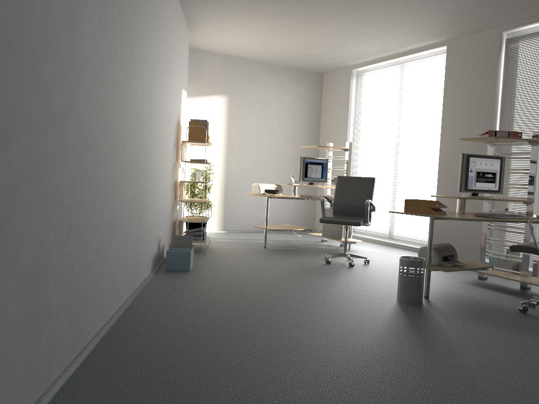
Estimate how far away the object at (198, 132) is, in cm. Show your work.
Edges: (199, 120), (199, 142)
Actual size: about 28.3 cm
Size in the image = 142 - 120 = 22 px
Focal length: about 470 px
Distance = focal length * actual size / size in the image = 470 * 28.3 / 22 = 604.6 cm
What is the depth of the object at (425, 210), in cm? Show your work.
Edges: (404, 210), (445, 211)
Actual size: about 37.3 cm
Size in the image = sqrt((445 - 404)^2 + (211 - 210)^2) = 41 px
Distance = focal length * actual size / size in the image = 470 * 37.3 / 41 = 427.6 cm
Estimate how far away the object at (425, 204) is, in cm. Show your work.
Edges: (404, 204), (446, 205)
Actual size: about 37.5 cm
Size in the image = sqrt((446 - 404)^2 + (205 - 204)^2) = 42 px
Distance = focal length * actual size / size in the image = 470 * 37.5 / 42 = 419.6 cm
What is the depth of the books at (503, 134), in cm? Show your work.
Edges: (479, 134), (522, 136)
Actual size: about 42.3 cm
Size in the image = sqrt((522 - 479)^2 + (136 - 134)^2) = 43 px
Distance = focal length * actual size / size in the image = 470 * 42.3 / 43 = 462.3 cm
